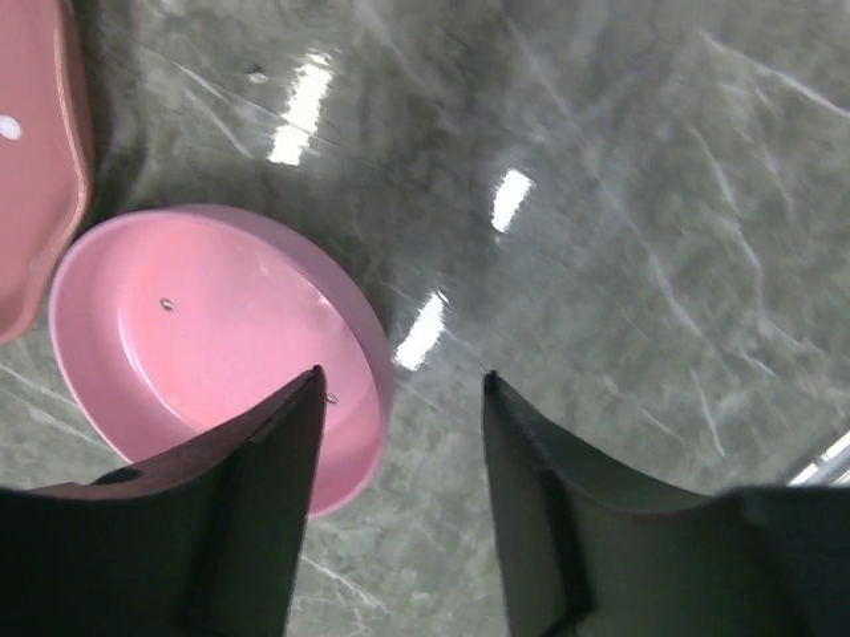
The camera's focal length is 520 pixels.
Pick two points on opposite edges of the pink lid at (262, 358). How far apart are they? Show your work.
Actual span ≈ 10.8 cm
Edge pixels: (51, 295), (392, 397)
Apparent span = √((392 - 51)² + (397 - 295)²) = 356 px
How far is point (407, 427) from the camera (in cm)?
20.9
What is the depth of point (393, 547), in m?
0.244
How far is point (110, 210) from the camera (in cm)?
16.5
